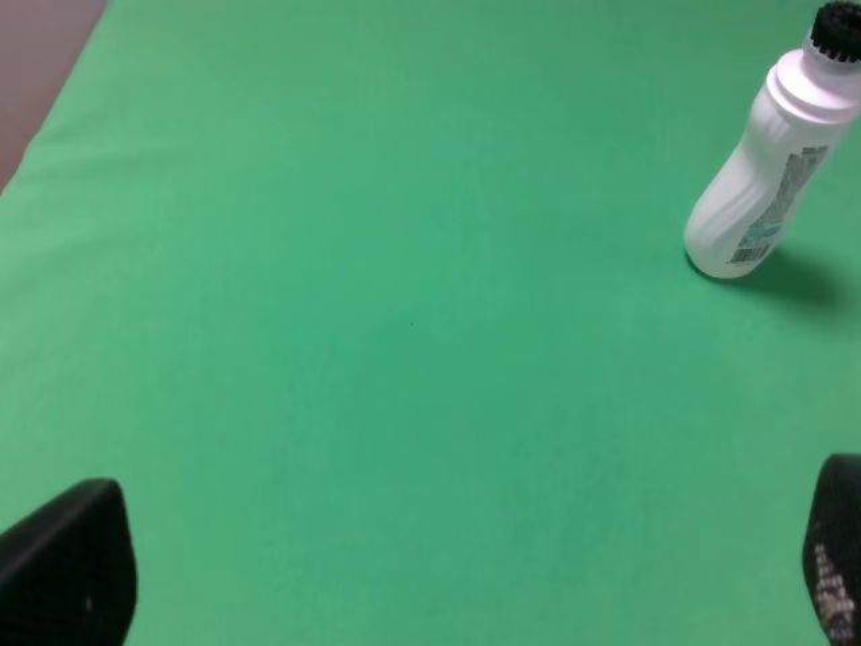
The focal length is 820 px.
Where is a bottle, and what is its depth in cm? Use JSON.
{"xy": [768, 168], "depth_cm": 36.7}
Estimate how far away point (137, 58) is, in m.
0.491
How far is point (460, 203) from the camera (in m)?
0.447
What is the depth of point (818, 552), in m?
0.110
